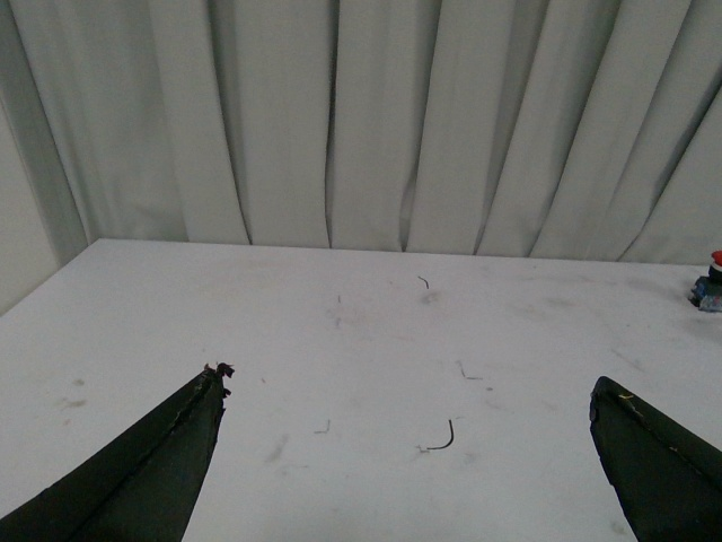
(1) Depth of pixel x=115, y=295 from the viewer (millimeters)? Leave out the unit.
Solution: 580
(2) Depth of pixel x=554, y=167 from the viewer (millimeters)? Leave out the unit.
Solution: 609
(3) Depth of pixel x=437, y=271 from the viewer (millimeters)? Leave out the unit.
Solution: 657
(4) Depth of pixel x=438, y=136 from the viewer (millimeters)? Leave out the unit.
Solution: 577
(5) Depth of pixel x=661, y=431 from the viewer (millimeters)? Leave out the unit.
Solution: 80
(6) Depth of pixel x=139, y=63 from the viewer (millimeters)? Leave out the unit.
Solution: 548
